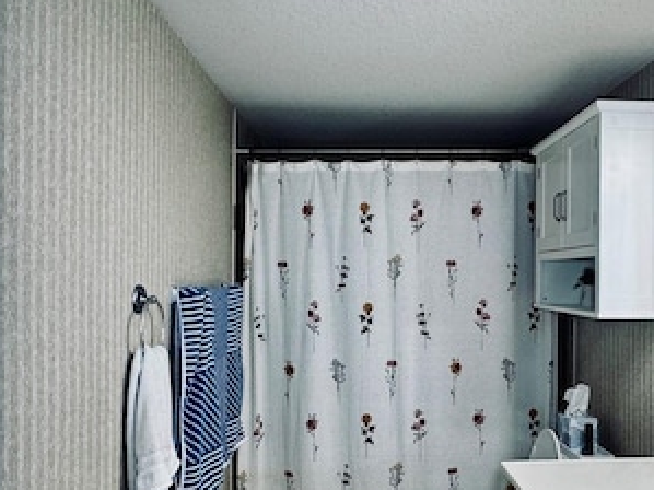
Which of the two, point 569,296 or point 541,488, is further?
point 569,296

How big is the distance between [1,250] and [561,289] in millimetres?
2106

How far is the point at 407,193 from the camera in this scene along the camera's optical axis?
2775 millimetres

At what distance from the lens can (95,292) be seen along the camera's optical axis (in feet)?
4.63

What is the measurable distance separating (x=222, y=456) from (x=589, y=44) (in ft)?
6.05

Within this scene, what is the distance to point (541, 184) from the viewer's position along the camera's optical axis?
2518 mm

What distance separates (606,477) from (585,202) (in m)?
0.92

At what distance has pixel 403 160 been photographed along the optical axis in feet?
9.25

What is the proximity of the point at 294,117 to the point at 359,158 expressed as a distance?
379 mm

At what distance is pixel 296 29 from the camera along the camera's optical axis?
1891 millimetres

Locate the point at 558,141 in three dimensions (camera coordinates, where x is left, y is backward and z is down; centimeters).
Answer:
(-90, -229, -40)

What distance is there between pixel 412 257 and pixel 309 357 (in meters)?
0.66

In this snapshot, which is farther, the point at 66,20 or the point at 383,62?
the point at 383,62

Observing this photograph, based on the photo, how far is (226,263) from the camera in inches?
106

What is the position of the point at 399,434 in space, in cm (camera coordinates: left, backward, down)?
(-34, -274, 87)

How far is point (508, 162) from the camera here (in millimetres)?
2750

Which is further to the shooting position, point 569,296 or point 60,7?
point 569,296

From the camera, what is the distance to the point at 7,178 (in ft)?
3.57

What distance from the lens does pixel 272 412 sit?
2785 millimetres

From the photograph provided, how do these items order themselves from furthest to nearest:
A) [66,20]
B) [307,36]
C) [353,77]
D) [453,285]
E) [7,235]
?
[453,285], [353,77], [307,36], [66,20], [7,235]

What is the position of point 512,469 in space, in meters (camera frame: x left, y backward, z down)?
(-0.53, -1.65, 0.64)

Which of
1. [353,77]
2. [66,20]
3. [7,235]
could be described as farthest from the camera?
[353,77]

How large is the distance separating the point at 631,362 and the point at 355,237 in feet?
4.16
